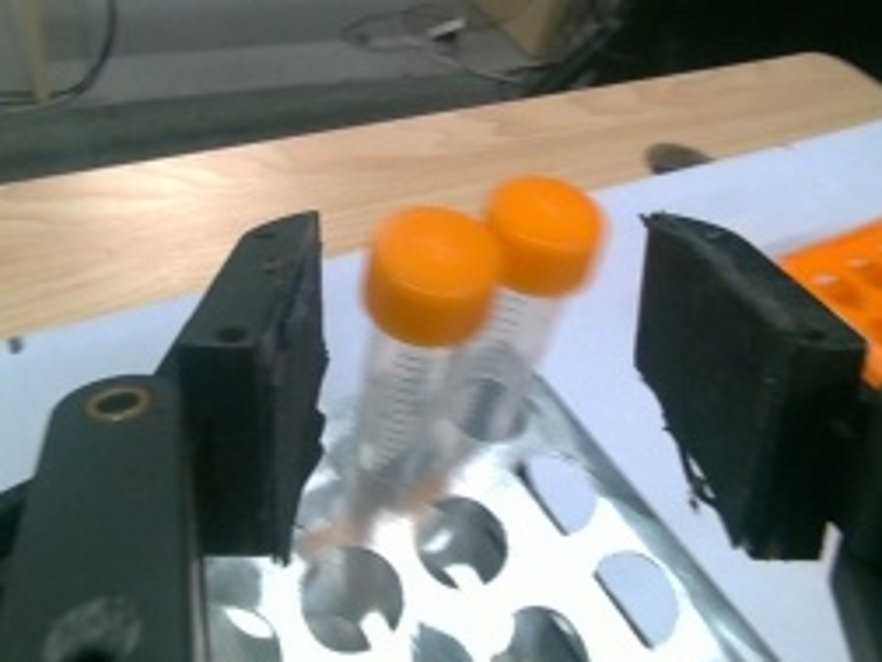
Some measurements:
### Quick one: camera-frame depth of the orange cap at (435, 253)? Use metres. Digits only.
0.115

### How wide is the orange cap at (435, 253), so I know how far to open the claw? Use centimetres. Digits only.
1.9

